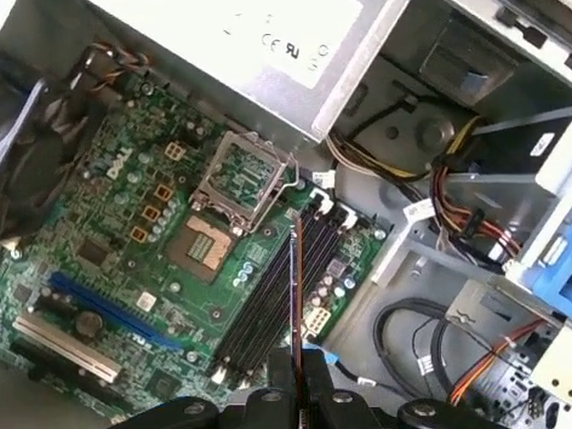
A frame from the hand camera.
Prompt: Between the surface at 230,51 and the surface at 238,110, which is at greater depth?
Response: The surface at 238,110

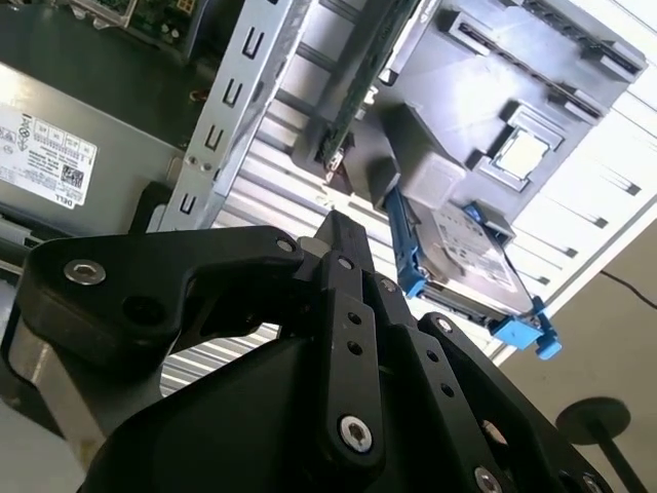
Prompt: Between the surface at 583,72 and the surface at 220,418, which is at greater depth?
Response: The surface at 583,72

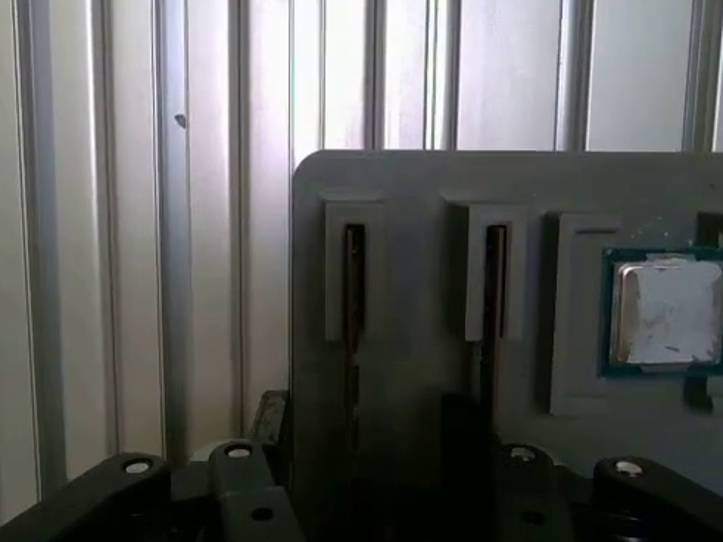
Prompt: Between the surface at 236,404 and the surface at 215,495, which is at greater depth?
Response: The surface at 236,404

